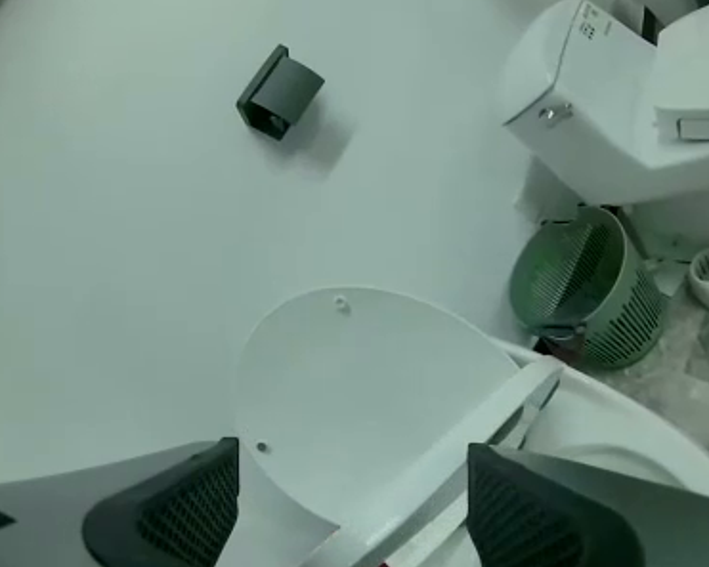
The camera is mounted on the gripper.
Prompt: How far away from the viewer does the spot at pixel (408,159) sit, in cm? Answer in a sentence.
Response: I'd say 71.1 cm.

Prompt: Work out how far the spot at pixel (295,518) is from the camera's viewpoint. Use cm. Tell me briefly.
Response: About 77.6 cm from the camera.

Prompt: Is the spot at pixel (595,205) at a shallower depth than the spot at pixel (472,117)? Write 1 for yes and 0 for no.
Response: 1

